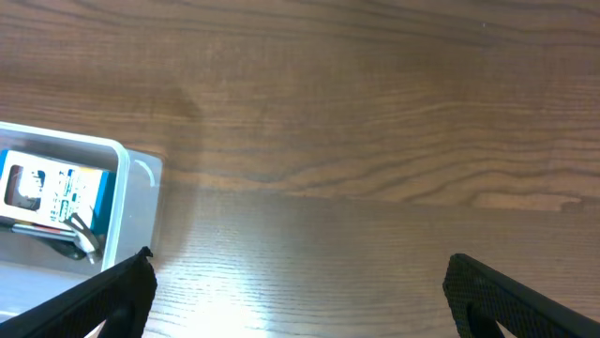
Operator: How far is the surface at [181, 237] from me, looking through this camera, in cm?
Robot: The camera is 36.9 cm from the surface at [181, 237].
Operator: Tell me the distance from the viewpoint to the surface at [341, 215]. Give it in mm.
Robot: The surface at [341, 215] sits about 359 mm away.
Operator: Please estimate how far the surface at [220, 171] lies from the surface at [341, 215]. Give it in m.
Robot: Somewhere around 0.155 m.
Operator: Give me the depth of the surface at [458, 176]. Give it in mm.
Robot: Roughly 353 mm.
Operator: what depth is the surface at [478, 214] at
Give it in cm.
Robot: 34.9 cm.
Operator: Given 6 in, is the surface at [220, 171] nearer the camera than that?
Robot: no
